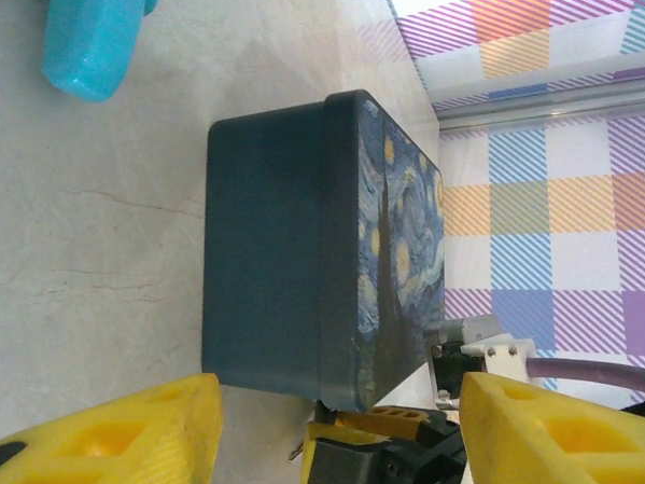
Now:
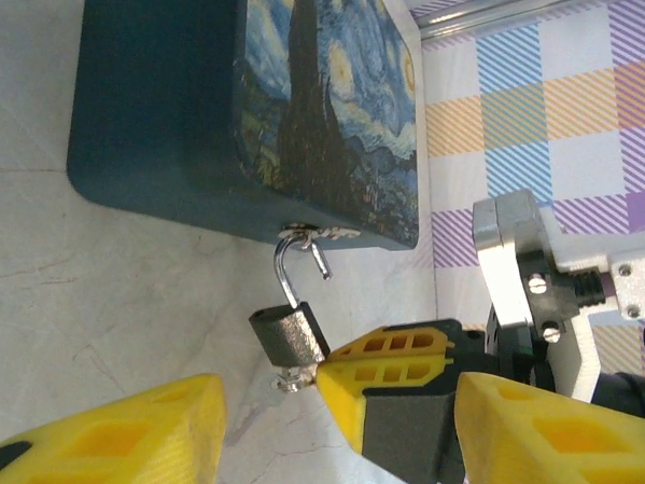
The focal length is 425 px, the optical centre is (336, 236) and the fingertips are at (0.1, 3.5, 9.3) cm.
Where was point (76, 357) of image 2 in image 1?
[150, 369]
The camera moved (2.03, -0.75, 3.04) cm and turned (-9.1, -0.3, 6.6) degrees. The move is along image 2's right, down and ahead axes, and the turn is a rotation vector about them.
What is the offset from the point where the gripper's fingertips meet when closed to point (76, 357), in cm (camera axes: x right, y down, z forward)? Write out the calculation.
Same point in image 1: (150, 369)
Lens distortion: small
Corrected for the turn = (150, 369) rotated by (9.1, 0.3, -6.6) degrees = (172, 317)
Shift in x = 172 - 76 = 96 px
Pixels from centre = 172 - 336 = -164 px
Depth = (focal length * move right - pixels from centre * move ahead) / shift = (425 * 2.03 - (-164) * 3.04) / 96 = (862.75 - (-498.56)) / 96 = 1361.31 / 96 = 14.2 cm
Right of the camera = (x - centre x) * depth / focal length = (76 - 336) * 14.2 / 425 = -8.7 cm
Down from the camera = (y - centre y) * depth / focal length = (357 - 236) * 14.2 / 425 = 4.0 cm
From the fingertips = (right, down, depth) - fingertips = (-8.7, 4.0, 14.2) - (0.1, 3.5, 9.3) = (-8.8, 0.5, 4.9) cm
Would the fingertips close on that exact spot? no
